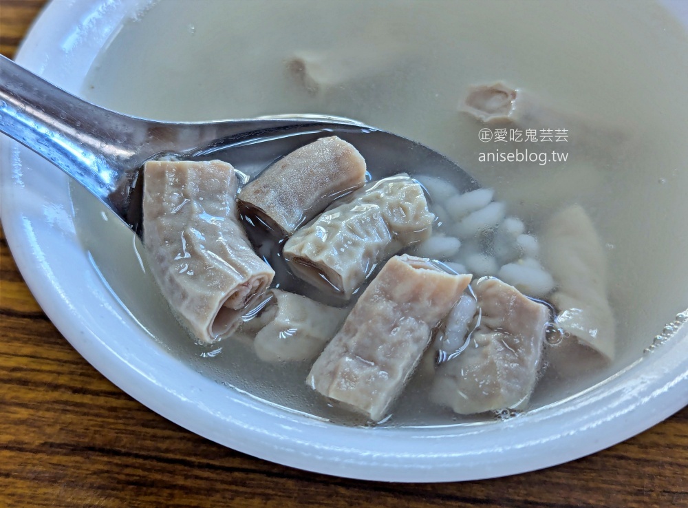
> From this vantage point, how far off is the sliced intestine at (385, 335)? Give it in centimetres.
11.2 centimetres
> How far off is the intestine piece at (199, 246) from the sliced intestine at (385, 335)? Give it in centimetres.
3.5 centimetres
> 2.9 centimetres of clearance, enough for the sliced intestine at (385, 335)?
Yes
